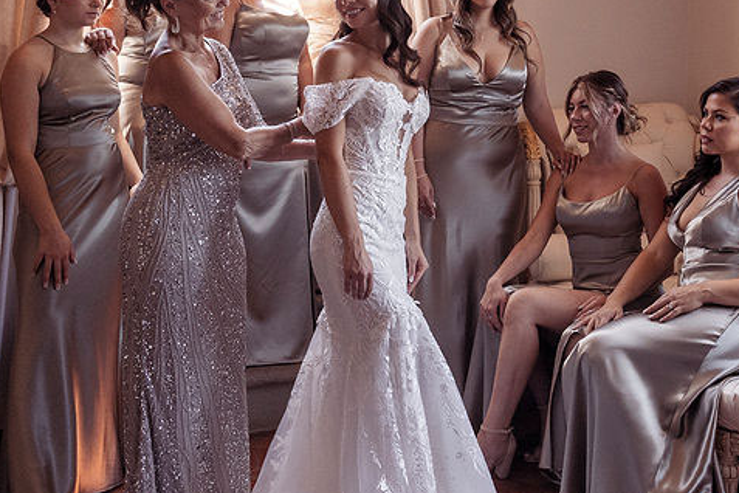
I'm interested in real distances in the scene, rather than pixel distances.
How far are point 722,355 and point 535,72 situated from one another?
1.30 meters

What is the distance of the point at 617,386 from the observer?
3.35 meters

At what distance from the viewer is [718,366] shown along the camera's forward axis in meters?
3.36

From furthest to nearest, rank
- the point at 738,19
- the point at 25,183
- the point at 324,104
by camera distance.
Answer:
the point at 738,19 → the point at 25,183 → the point at 324,104

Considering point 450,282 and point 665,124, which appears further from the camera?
point 665,124

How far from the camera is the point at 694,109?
5297mm

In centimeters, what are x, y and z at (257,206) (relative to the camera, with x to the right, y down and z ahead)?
(-43, -16, 446)

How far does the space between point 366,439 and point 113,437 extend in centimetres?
134

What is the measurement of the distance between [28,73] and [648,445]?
7.07 ft

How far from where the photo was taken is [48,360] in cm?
365

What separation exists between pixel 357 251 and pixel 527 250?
1.24 metres

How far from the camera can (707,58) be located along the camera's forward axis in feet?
17.0

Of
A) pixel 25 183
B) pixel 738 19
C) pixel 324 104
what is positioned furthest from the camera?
pixel 738 19

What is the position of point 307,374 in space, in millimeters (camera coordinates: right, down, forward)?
(-164, 342, 3115)

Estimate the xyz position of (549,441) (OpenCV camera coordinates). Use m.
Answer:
(0.60, 0.65, 3.80)

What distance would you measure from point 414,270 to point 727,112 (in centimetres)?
113

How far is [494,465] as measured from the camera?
391 centimetres

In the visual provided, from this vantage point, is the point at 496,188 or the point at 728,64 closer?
the point at 496,188

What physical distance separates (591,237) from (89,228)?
166cm

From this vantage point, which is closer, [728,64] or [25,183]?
[25,183]

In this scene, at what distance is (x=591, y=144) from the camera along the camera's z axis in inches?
154

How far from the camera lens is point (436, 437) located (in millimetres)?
3081

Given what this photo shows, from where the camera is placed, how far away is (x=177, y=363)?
3.11m
